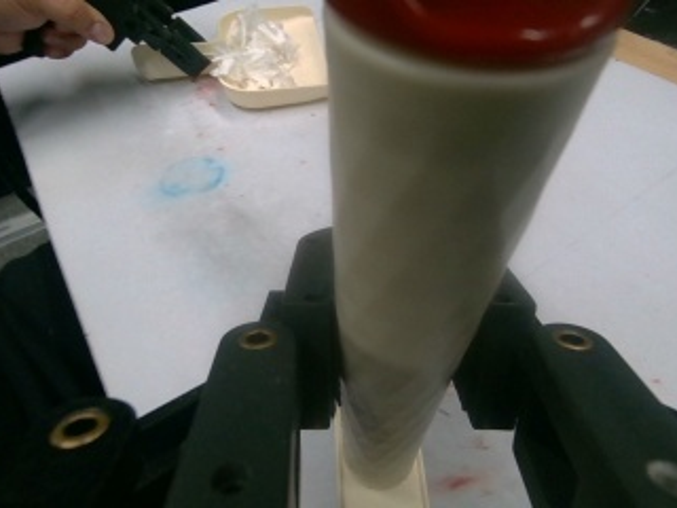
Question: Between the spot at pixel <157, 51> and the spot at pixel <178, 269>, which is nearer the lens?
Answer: spot at pixel <178, 269>

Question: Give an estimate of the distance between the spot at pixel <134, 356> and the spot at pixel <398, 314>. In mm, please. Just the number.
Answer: 232

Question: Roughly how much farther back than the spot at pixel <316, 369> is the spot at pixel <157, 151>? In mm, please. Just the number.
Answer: 298

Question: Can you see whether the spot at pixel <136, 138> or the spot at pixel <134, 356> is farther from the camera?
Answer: spot at pixel <136, 138>

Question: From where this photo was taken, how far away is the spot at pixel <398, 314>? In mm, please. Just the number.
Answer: 67

